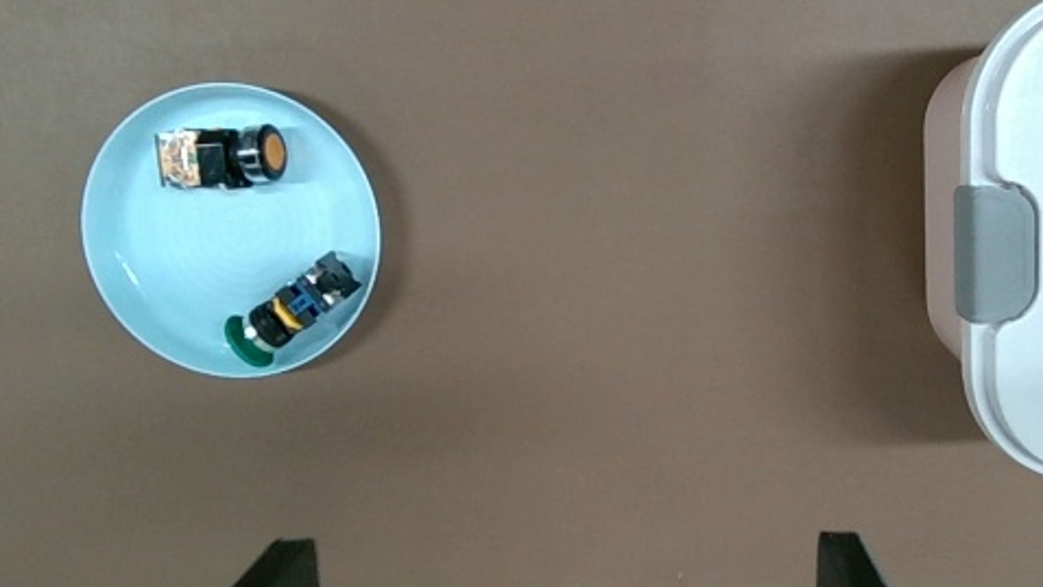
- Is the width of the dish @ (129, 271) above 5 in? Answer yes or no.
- Yes.
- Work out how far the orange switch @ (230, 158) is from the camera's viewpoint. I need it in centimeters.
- 50.5 cm.
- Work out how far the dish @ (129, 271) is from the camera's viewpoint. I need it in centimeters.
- 53.8 cm.
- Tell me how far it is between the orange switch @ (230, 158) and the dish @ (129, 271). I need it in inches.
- 4.4 in.
